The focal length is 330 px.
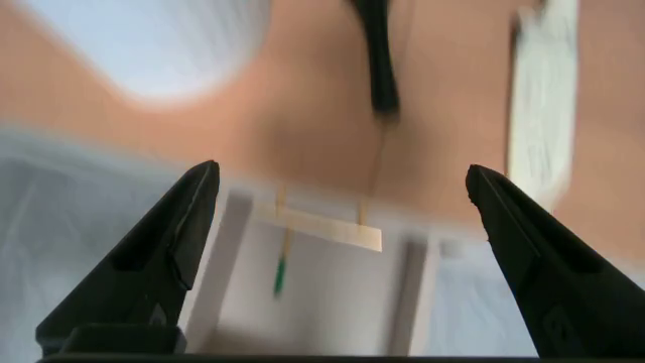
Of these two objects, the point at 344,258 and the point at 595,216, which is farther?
the point at 344,258

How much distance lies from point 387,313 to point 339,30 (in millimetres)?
496

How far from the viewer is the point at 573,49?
0.27 metres

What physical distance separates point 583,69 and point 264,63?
255mm

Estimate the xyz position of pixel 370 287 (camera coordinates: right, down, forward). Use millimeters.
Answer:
(90, 198, 606)

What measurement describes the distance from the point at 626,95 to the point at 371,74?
0.20 meters

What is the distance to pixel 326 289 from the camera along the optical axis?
0.61 metres

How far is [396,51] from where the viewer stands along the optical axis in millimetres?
270

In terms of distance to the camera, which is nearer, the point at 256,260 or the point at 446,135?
the point at 446,135

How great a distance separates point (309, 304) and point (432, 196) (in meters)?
0.44

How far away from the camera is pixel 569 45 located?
0.27 m

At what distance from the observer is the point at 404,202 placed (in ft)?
0.77

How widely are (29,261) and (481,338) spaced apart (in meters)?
1.35

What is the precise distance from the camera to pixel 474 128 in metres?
0.25

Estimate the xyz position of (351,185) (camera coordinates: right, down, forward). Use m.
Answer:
(0.022, 0.004, 0.240)

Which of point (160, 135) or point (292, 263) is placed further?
point (292, 263)

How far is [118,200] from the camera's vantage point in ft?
3.42

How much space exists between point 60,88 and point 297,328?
19.84 inches

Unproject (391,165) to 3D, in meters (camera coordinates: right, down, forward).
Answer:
(0.051, -0.011, 0.243)

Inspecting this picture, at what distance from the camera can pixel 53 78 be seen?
0.27 meters

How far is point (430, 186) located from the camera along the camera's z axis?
238 millimetres
